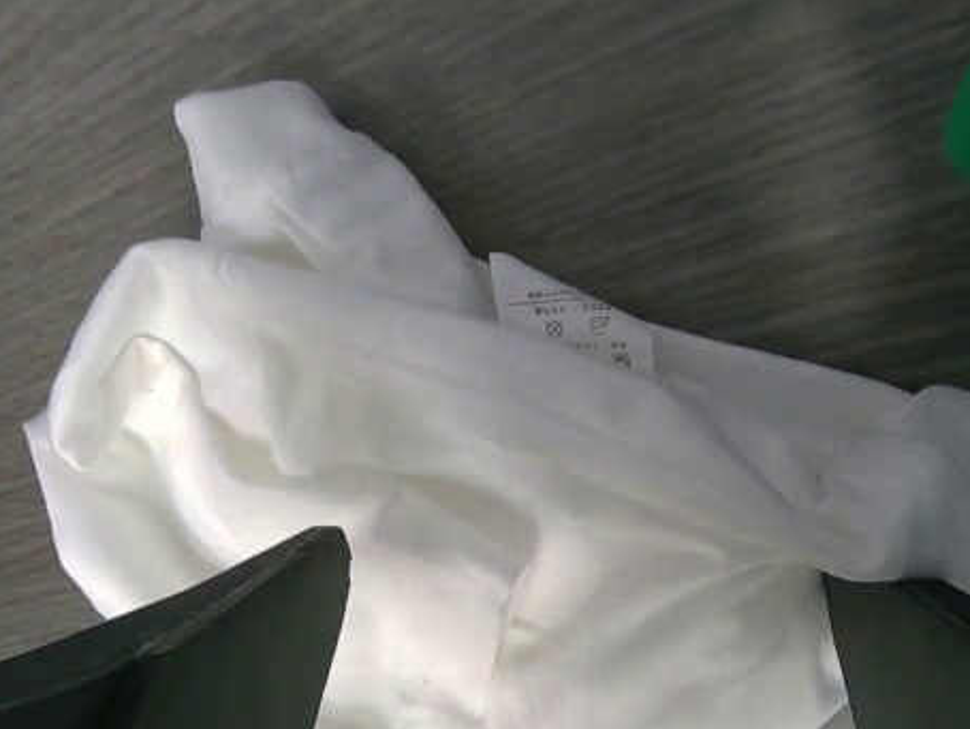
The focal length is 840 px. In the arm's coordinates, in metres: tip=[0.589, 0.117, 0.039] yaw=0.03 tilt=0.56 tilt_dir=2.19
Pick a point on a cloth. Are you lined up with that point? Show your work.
Cloth: at (586, 674)
Spot straight below the gripper: (581, 540)
Offset right in the image ≈ 0.008 m
Offset up in the image ≈ -0.014 m
Image right, in the arm's axes = (cos(yaw), sin(yaw)) = (cos(0.03), sin(0.03)) = (1.000, 0.030)
Image up, in the arm's axes = (-sin(yaw), cos(yaw)) = (-0.030, 1.000)
Move = offset right * image right + offset up * image up = 0.008 * (1.000, 0.030) + (-0.014) * (-0.030, 1.000) = (0.008, -0.014) m
New position = tip + move = (0.589, 0.117) + (0.008, -0.014) = (0.597, 0.103) m
Length of the move = sqrt(0.008^2 + (-0.014)^2) = 0.016 m
Lined up (within 0.02 m)? 0.016 < 0.02, so yes
